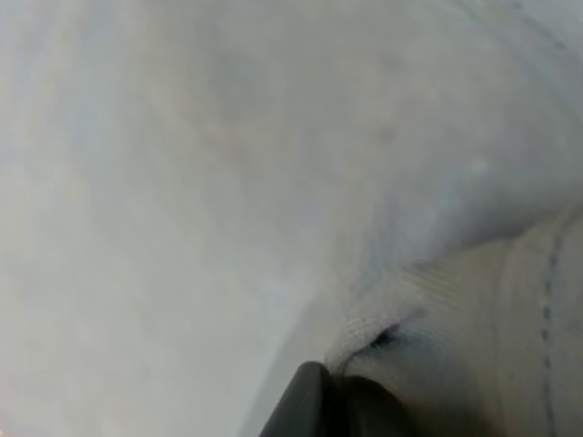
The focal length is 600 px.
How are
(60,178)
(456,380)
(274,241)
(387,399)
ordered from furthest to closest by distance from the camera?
(60,178), (274,241), (456,380), (387,399)

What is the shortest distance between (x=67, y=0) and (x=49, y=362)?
0.387 ft

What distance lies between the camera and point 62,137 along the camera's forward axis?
0.520 feet

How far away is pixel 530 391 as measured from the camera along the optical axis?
9.7cm

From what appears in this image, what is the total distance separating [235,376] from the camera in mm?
152

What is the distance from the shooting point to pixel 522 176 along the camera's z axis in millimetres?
93

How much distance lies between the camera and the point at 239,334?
0.146 m

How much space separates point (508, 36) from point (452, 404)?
2.51 inches

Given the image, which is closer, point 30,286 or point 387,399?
point 387,399

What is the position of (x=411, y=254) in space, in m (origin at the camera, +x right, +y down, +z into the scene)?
(0.022, 0.007, 0.109)

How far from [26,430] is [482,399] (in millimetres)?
184

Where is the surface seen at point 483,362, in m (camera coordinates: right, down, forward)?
(0.033, 0.024, 0.101)

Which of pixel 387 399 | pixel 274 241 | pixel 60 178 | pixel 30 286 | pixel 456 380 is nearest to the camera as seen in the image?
pixel 387 399

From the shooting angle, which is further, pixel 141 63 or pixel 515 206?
pixel 141 63

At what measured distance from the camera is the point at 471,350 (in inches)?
4.03

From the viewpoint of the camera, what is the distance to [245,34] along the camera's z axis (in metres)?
0.113

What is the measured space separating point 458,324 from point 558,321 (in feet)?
0.058

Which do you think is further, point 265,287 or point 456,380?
point 265,287

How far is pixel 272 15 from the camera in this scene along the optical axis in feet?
0.356

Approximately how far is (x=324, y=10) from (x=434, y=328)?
0.195ft

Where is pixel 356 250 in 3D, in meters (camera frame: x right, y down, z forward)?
(0.013, 0.006, 0.117)

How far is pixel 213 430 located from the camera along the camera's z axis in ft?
0.539

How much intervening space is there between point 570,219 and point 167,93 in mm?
85
